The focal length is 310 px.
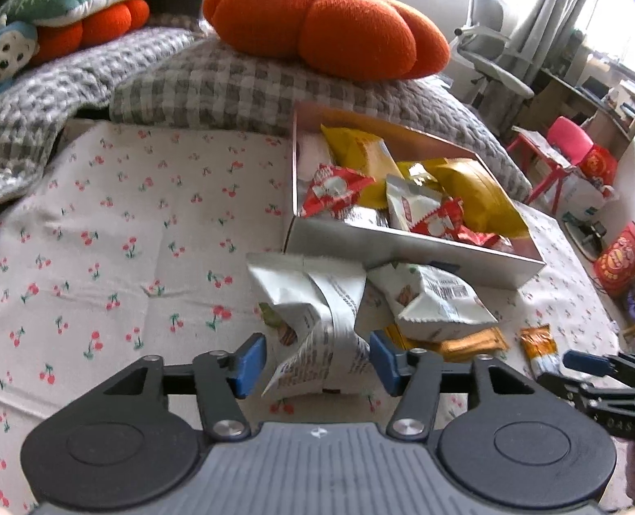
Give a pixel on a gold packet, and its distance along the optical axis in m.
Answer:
(463, 344), 0.194 m

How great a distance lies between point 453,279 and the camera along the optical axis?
0.627 ft

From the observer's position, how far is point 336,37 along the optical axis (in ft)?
0.864

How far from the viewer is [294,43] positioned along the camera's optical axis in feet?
0.925

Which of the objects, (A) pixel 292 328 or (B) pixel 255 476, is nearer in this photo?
(B) pixel 255 476

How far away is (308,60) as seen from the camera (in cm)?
30.0

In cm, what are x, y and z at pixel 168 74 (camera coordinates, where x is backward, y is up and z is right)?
(-27.4, 21.5, -17.2)

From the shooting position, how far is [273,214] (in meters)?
0.250

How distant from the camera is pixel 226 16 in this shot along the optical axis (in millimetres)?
262

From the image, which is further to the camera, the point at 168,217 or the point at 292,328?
the point at 168,217

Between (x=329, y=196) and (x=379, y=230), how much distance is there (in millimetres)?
40

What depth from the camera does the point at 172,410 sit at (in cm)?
13.7

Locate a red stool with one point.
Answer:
[557,150]

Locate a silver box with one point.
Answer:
[402, 246]

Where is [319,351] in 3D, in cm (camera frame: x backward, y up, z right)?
(-12.8, -4.1, 0.1)

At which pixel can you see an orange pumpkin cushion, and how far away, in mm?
(324, 32), 260 mm

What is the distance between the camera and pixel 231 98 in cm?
29.7

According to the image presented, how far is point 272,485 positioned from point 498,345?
0.224 m

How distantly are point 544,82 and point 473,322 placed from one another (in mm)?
2385

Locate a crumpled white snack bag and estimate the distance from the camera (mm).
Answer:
(316,313), 130 mm
